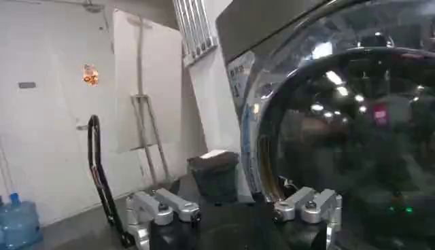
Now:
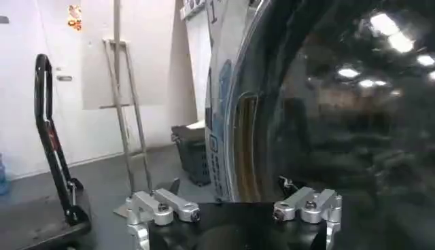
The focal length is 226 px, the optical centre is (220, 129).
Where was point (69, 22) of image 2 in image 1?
[85, 78]
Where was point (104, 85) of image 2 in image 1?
[133, 131]
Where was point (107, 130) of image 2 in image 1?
[124, 169]
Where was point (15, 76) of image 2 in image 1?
[42, 131]
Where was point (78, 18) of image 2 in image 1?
[92, 74]
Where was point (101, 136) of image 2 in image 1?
[118, 176]
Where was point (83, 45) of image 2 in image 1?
[116, 102]
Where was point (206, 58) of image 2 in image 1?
[210, 96]
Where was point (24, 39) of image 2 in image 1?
[48, 99]
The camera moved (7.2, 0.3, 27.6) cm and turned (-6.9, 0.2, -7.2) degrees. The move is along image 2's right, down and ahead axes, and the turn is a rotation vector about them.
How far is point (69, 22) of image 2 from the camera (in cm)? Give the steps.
Match in image 1: (85, 78)
Lens distortion: small
Without the rotation = (85, 78) rotated by (6.9, -0.2, 7.2) degrees = (88, 31)
Parallax in x = 88 − 69 = 19 px
Pixels from centre = 88 − 220 = -132 px
Depth = (focal length × move right − pixels from centre × move ahead) ÷ parallax = (226 × 7.2 − (-132) × 27.6) ÷ 19 = (1627.2 − (-3643.2)) ÷ 19 = 5270.4 ÷ 19 = 277.4 cm
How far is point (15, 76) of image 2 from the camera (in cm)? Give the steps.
Match in image 1: (42, 131)
Lens distortion: small
Without the rotation = (42, 131) rotated by (6.9, -0.2, 7.2) degrees = (41, 81)
Parallax in x = 41 − 15 = 26 px
Pixels from centre = 41 − 220 = -179 px
Depth = (focal length × move right − pixels from centre × move ahead) ÷ parallax = (226 × 7.2 − (-179) × 27.6) ÷ 26 = (1627.2 − (-4940.4)) ÷ 26 = 6567.6 ÷ 26 = 252.6 cm
